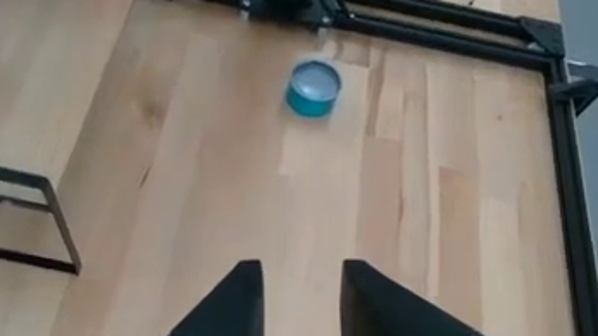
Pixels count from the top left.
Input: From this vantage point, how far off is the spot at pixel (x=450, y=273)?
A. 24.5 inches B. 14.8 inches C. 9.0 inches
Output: A.
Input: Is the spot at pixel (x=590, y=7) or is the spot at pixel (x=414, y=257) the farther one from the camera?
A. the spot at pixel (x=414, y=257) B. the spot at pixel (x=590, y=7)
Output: B.
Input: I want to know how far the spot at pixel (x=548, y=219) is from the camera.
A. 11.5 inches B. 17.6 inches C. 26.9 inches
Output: C.
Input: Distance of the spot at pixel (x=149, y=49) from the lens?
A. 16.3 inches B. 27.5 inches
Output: B.
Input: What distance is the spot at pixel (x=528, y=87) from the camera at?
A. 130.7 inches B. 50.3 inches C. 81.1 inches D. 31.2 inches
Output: D.
